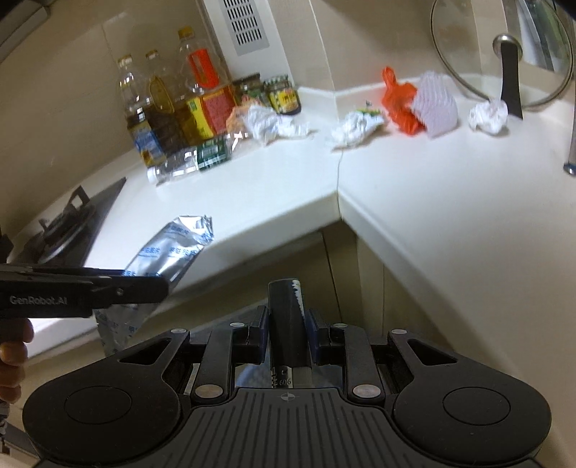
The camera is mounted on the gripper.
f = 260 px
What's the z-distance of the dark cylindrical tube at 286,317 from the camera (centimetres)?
Around 13.9 cm.

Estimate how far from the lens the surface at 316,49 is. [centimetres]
Around 39.5 cm.

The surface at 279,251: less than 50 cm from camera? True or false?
True.

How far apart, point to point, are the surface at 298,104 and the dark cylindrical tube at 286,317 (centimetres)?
Around 58.2 cm.

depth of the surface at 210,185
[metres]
Around 0.394 m.

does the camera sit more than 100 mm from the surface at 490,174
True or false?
True.

